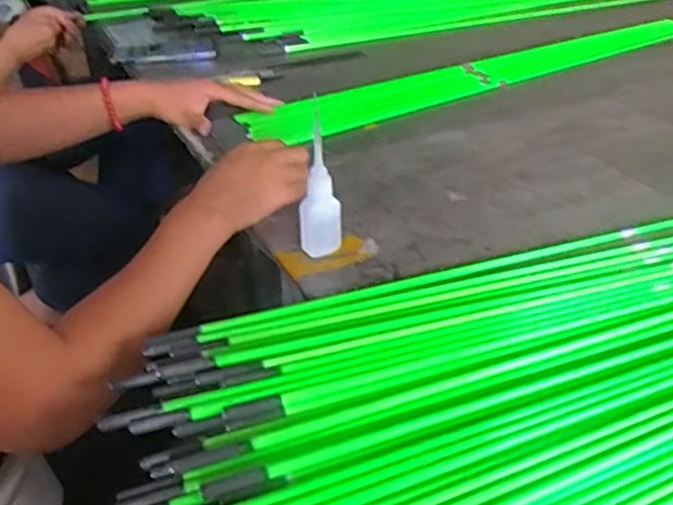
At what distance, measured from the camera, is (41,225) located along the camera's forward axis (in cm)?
138.4

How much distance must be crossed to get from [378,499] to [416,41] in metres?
0.949

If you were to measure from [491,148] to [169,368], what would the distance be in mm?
469

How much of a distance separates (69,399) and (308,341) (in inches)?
6.78

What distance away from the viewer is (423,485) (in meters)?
0.386

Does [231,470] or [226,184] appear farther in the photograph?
[226,184]

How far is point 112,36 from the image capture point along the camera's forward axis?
119.5 centimetres

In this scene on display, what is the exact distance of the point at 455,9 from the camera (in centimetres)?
130.7

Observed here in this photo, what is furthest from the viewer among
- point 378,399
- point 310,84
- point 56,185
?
point 56,185

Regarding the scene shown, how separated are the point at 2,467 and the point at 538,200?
55.0 centimetres

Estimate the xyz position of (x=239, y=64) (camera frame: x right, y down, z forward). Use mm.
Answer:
(-156, -303, 1074)

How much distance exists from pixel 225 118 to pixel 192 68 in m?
0.285

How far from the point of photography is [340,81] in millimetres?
1017

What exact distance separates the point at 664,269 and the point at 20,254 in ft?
3.909

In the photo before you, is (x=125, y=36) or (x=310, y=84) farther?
(x=125, y=36)

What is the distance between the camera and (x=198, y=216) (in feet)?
1.994

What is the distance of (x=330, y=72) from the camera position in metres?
1.042

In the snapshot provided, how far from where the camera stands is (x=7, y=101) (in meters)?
0.786

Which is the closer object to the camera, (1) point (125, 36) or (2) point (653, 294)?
(2) point (653, 294)

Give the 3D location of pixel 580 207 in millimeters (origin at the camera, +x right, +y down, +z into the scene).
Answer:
(247, -46, 675)

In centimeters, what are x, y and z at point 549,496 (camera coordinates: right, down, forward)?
(12.2, 14.0, 38.2)

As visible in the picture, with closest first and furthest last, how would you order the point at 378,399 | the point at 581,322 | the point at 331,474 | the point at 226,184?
the point at 331,474 → the point at 378,399 → the point at 581,322 → the point at 226,184

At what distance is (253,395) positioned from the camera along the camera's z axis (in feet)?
1.454
